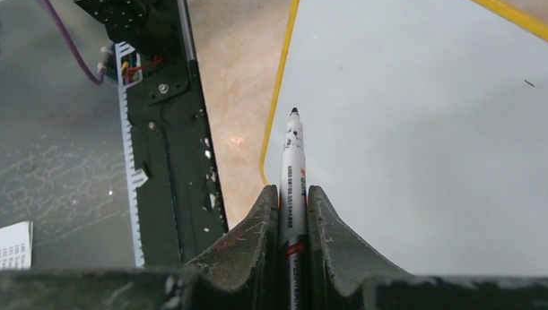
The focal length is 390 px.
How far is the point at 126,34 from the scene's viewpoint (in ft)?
1.659

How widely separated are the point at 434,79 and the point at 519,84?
50 mm

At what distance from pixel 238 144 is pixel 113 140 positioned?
0.197m

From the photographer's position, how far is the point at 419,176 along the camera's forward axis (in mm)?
266

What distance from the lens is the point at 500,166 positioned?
8.46 inches

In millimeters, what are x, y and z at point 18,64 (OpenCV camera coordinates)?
(-440, -156, 698)

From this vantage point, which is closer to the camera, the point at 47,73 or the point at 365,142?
the point at 365,142

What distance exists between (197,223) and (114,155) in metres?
0.171

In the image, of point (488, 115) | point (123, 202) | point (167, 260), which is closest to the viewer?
point (488, 115)

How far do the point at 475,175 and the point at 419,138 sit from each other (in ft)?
0.142

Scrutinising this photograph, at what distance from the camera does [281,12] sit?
1.703 feet

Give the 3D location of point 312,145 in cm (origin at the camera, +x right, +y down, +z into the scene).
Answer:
(3.5, -0.9, 34.8)

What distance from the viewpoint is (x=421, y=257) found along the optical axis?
29.1cm

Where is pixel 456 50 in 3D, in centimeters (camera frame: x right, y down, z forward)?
(10.4, -6.0, 21.1)

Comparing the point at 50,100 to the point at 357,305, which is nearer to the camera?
the point at 357,305

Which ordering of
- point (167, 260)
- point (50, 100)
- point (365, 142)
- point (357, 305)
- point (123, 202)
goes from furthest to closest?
1. point (50, 100)
2. point (123, 202)
3. point (167, 260)
4. point (365, 142)
5. point (357, 305)

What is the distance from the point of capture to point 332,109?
310 mm

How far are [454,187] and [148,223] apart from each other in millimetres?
389

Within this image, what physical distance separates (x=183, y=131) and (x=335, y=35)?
0.308 meters

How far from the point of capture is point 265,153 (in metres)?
0.426

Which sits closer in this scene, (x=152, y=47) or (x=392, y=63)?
(x=392, y=63)

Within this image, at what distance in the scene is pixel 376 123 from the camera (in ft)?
0.920

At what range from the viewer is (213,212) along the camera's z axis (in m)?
0.484
